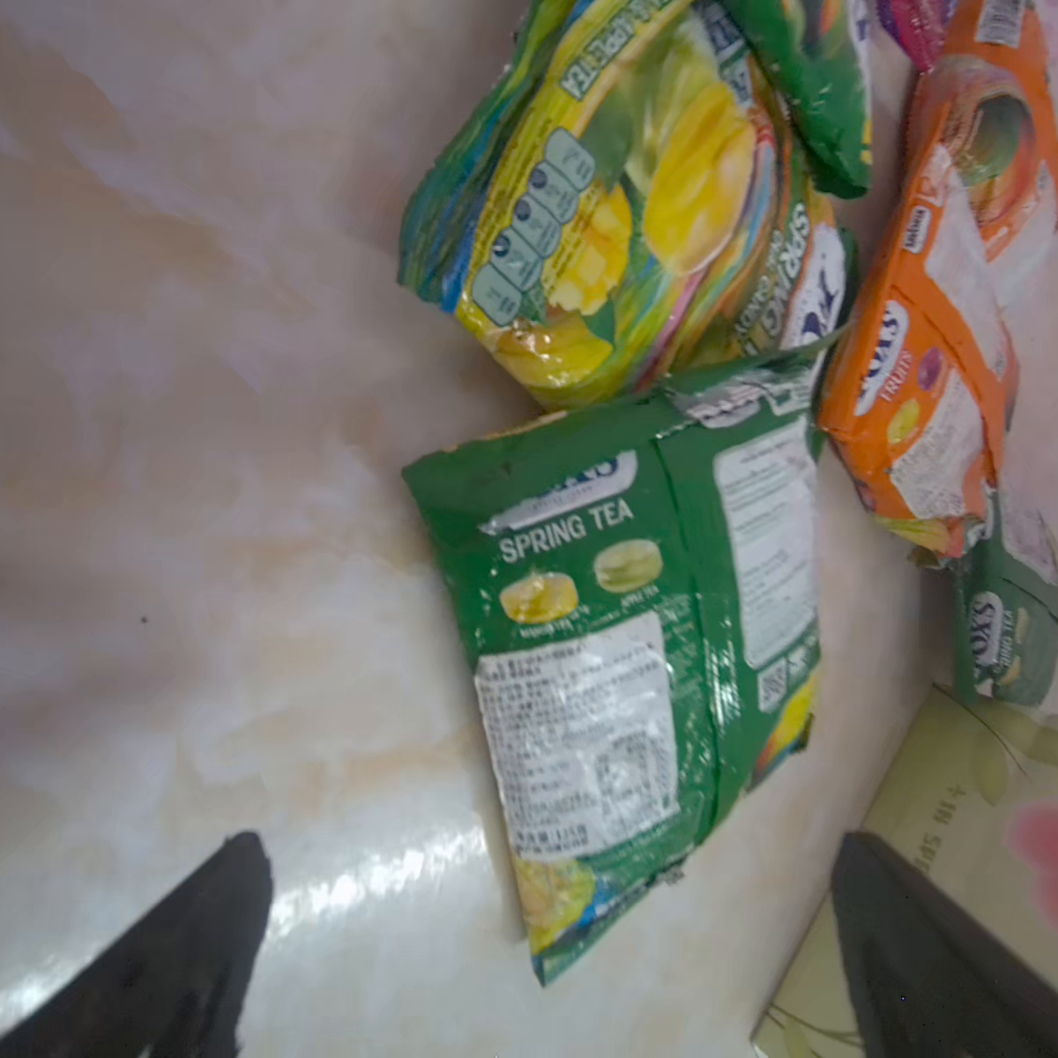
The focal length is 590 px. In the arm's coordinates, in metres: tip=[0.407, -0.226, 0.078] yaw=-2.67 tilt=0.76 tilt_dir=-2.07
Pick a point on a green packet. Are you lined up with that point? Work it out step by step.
Green packet: at (626, 523)
Going straight down, the gripper lands at: (384, 728)
Error right in the picture ≈ 0.048 m
Error up in the picture ≈ 0.048 m
Picture right, in the arm's axes = (cos(yaw), sin(yaw)) = (cos(-2.67), sin(-2.67)) = (-0.891, -0.454)
Picture up, in the arm's axes = (-sin(yaw), cos(yaw)) = (0.454, -0.891)
Move = error right * picture right + error up * picture up = 0.048 * (-0.891, -0.454) + 0.048 * (0.454, -0.891) = (-0.021, -0.065) m
Target = tip + move = (0.407, -0.226) + (-0.021, -0.065) = (0.386, -0.291) m
Length of the move = sqrt((-0.021)^2 + (-0.065)^2) = 0.068 m
Lined up (within 0.02 m)? 0.068 >= 0.02, so no
